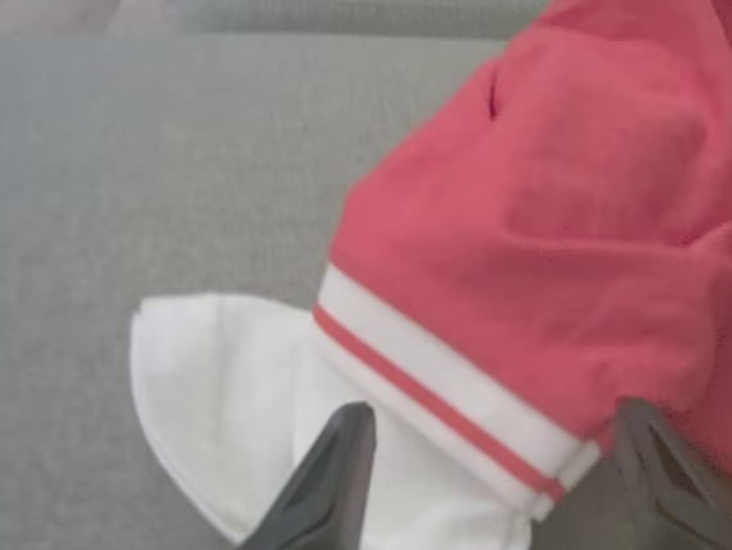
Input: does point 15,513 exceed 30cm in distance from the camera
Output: no
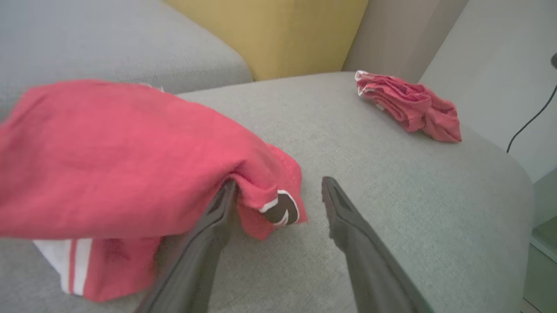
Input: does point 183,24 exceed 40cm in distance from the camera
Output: yes
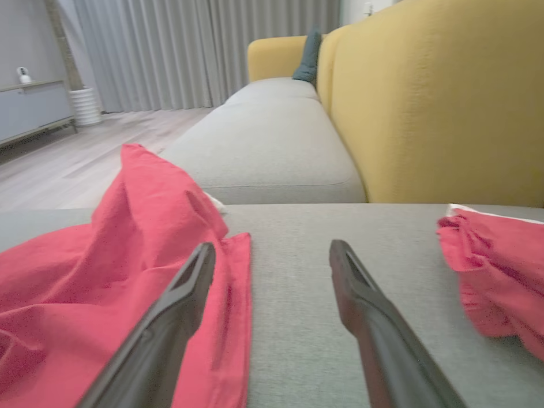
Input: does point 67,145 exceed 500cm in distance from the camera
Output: no
